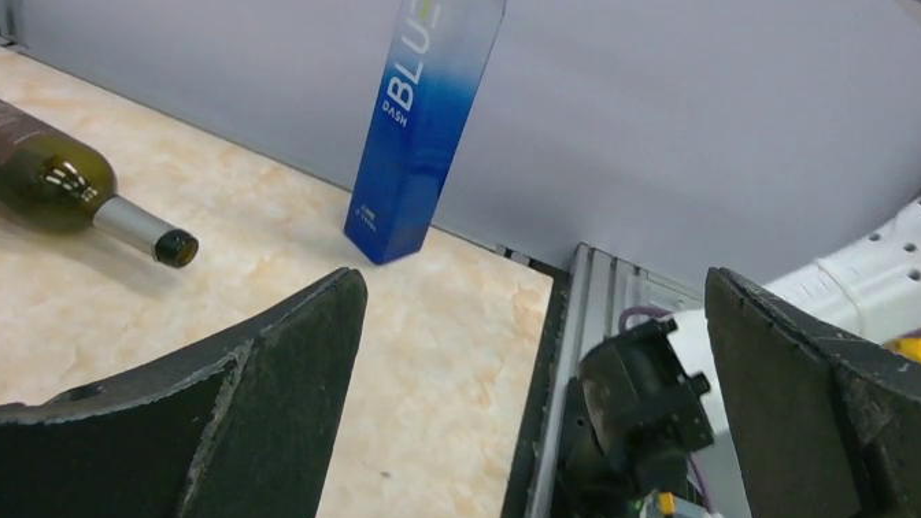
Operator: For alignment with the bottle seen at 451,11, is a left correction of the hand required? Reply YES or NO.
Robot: YES
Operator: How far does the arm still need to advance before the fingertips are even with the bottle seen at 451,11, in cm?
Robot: Looks like 31.3 centimetres.
